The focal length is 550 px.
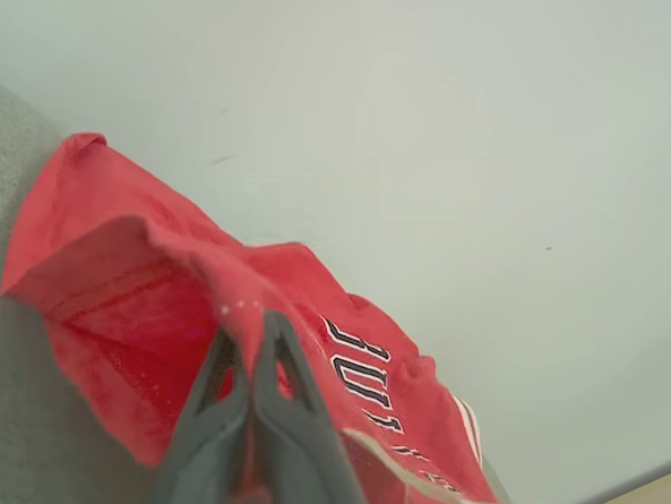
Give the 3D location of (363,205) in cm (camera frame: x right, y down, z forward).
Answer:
(2.8, -4.8, 58.9)

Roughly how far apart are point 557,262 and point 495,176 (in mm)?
178

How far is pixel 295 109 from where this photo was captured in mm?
502

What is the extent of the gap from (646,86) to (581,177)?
111 millimetres

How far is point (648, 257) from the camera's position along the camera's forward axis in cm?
72.5

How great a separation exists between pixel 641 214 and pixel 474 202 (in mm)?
198

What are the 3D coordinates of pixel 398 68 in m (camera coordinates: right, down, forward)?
(0.053, -0.159, 0.511)

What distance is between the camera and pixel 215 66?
1.504 ft

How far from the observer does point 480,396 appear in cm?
86.7

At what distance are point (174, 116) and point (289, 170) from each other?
4.77 inches

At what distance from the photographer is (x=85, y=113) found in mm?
444

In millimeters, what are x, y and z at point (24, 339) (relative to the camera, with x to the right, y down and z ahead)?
(-110, 30, 178)

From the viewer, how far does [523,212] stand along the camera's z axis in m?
0.66

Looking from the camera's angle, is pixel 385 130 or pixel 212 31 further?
pixel 385 130

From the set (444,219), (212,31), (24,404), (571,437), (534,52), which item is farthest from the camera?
(571,437)

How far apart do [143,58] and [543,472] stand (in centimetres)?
98.7

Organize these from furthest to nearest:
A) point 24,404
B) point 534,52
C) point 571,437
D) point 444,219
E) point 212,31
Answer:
point 571,437, point 444,219, point 534,52, point 212,31, point 24,404

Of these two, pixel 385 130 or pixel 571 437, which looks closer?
pixel 385 130

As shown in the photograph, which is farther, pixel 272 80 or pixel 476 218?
pixel 476 218

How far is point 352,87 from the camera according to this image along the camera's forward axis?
508 millimetres

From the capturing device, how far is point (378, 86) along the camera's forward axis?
515 mm

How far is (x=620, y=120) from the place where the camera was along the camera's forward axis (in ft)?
1.96

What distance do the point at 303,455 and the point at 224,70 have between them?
44.1 centimetres
